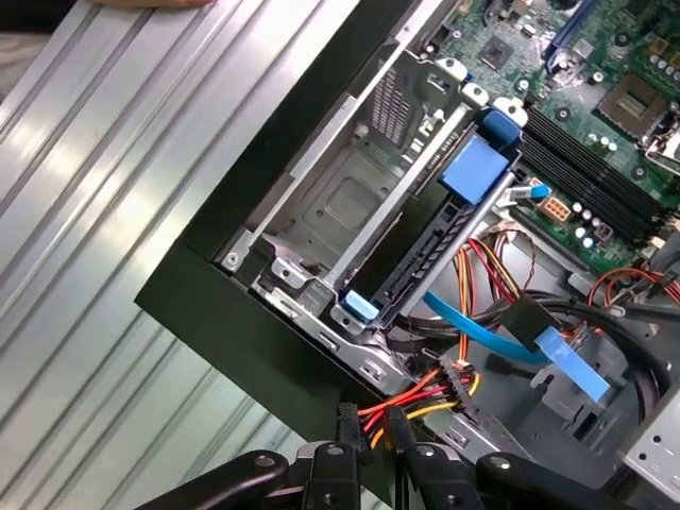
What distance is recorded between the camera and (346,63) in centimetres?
18.1

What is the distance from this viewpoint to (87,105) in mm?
367

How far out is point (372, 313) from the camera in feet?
0.624

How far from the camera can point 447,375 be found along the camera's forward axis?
0.181 metres

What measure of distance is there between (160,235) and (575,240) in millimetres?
343

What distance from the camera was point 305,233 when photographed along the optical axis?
351mm

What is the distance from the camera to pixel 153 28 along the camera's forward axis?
365mm

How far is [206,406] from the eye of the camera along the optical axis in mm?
362

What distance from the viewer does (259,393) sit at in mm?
183

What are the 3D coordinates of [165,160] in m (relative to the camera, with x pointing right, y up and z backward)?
(-0.152, 0.087, -0.364)

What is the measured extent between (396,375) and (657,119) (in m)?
0.308

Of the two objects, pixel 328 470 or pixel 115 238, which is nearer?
pixel 328 470

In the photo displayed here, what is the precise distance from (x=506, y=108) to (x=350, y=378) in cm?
14.1

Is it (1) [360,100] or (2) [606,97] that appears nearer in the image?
(1) [360,100]

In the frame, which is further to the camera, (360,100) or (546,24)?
(546,24)

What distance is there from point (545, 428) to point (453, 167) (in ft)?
0.722

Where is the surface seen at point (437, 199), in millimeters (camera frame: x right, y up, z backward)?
(46, 29, -199)

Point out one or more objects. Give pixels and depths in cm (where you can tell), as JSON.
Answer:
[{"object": "flat blue data cable", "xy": [485, 333]}, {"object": "cage", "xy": [300, 277], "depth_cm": 19.7}, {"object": "disk", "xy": [425, 250], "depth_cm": 19.9}]
